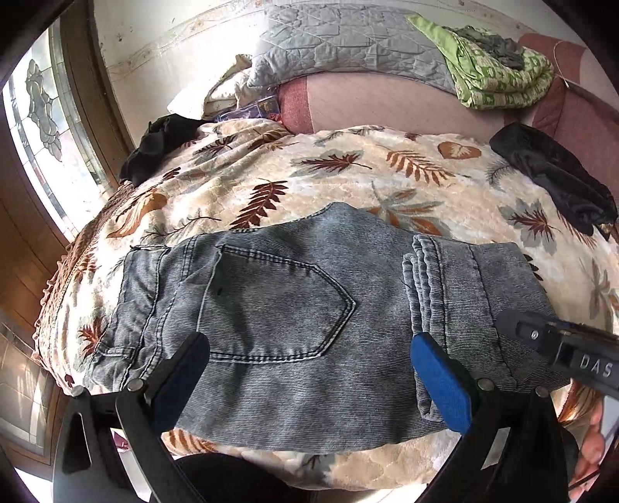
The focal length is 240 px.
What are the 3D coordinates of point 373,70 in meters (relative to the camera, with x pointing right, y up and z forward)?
(0.181, 0.547, 0.477)

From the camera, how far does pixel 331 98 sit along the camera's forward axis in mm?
541

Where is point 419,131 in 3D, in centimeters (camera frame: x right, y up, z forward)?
(31.9, 38.7, 54.8)

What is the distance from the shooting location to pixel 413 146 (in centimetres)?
44.6

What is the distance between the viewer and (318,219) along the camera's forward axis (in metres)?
0.273

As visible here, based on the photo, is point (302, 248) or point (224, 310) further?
point (302, 248)

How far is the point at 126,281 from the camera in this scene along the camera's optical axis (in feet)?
0.743

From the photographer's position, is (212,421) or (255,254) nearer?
(212,421)

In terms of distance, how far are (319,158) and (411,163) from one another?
18.4 centimetres

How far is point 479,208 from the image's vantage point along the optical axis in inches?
11.18

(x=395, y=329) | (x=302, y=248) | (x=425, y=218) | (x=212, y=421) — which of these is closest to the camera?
(x=212, y=421)

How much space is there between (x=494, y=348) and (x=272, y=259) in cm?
22.0

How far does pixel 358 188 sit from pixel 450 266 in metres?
0.205

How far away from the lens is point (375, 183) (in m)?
0.350

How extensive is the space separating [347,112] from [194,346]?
67.6 centimetres

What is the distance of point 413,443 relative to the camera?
13.2 cm

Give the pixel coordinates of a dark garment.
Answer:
(557,178)

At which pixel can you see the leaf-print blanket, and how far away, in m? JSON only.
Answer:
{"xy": [348, 170], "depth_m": 0.393}

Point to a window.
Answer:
(43, 128)

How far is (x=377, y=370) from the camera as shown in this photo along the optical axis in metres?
0.151
